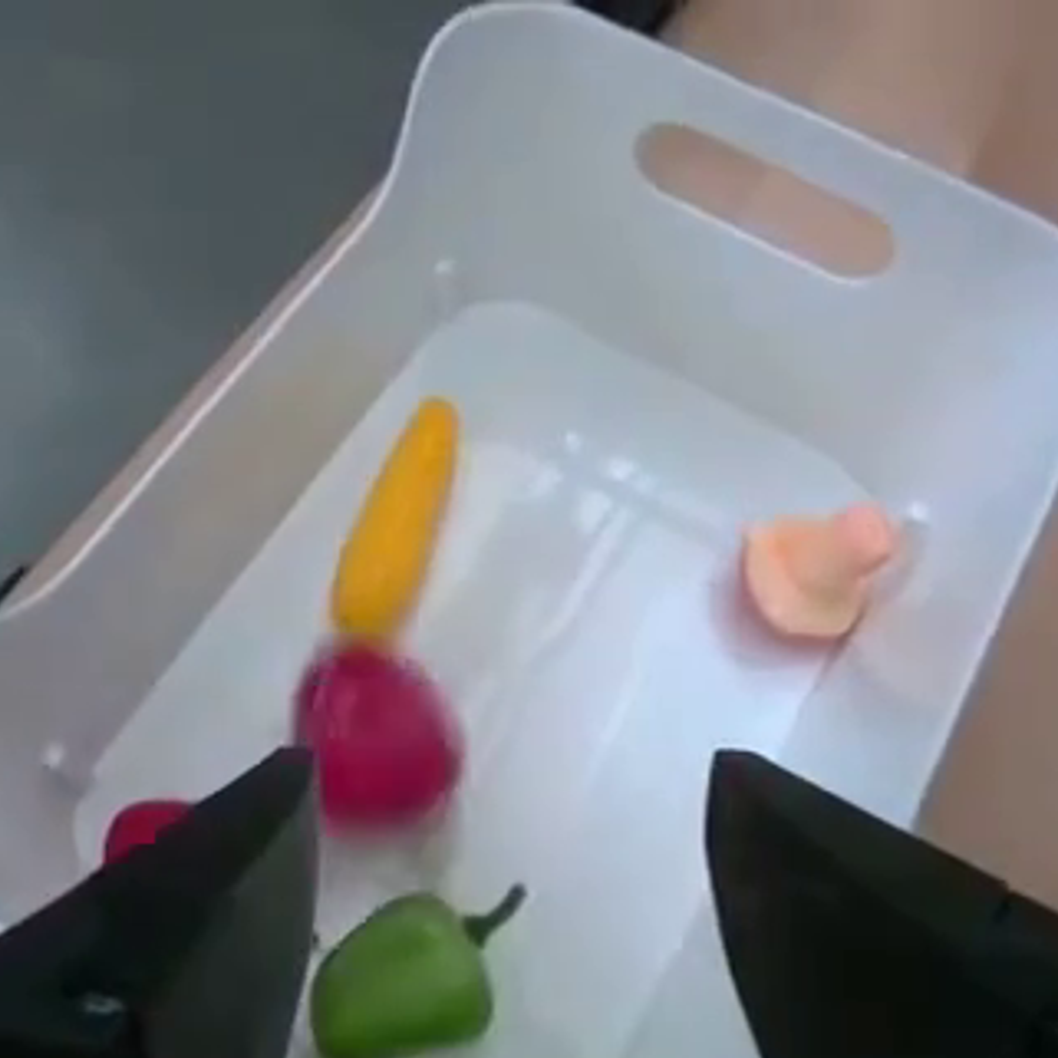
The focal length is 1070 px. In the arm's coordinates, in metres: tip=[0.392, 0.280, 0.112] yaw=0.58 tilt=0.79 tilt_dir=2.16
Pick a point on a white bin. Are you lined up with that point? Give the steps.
White bin: pixel (700, 390)
Where the gripper would land, going straight down: (486, 944)
Offset right in the picture ≈ 0.057 m
Offset up in the picture ≈ 0.134 m
Picture right, in the arm's axes = (cos(yaw), sin(yaw)) = (cos(0.58), sin(0.58)) = (0.836, 0.548)
Picture up, in the arm's axes = (-sin(yaw), cos(yaw)) = (-0.548, 0.836)
Move = offset right · picture right + offset up · picture up = 0.057 · (0.836, 0.548) + 0.134 · (-0.548, 0.836) = (-0.026, 0.143) m
New position = tip + move = (0.392, 0.280) + (-0.026, 0.143) = (0.366, 0.423) m
Length of the move = √((-0.026)² + 0.143²) = 0.145 m
Lined up (within 0.02 m)? 0.145 ≥ 0.02, so no
